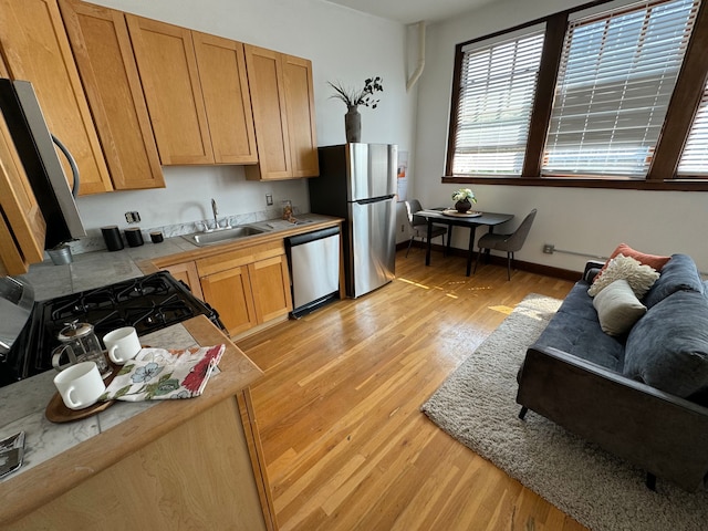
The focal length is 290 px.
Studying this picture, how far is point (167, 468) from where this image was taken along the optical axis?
75cm

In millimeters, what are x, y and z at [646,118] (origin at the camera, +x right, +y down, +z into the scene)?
(2727, -1366, 2709)

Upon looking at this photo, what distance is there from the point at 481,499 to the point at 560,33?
4.09 metres

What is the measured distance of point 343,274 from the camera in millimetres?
3084

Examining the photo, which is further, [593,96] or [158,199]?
[593,96]

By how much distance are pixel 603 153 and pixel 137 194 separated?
4342 mm

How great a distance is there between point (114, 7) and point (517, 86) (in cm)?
379

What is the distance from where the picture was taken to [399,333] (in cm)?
253

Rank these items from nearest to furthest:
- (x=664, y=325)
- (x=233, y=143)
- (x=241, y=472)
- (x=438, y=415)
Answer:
1. (x=241, y=472)
2. (x=664, y=325)
3. (x=438, y=415)
4. (x=233, y=143)

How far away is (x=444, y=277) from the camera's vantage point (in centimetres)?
367

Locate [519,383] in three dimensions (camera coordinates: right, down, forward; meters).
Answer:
(0.87, 0.62, 1.53)

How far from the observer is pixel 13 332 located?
3.36 ft

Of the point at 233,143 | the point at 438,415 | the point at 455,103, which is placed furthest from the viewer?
the point at 455,103

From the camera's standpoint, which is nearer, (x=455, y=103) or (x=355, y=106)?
(x=355, y=106)

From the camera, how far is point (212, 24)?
231 cm

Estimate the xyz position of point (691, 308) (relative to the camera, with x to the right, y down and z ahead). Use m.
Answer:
(1.51, 0.19, 1.29)

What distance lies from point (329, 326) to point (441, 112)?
3326 millimetres

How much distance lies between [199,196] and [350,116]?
1578 millimetres

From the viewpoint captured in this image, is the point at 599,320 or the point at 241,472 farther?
the point at 599,320

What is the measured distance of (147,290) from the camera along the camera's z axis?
1.41 metres

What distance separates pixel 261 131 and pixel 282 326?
5.62 feet

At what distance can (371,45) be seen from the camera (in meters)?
3.44

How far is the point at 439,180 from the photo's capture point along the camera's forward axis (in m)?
4.30
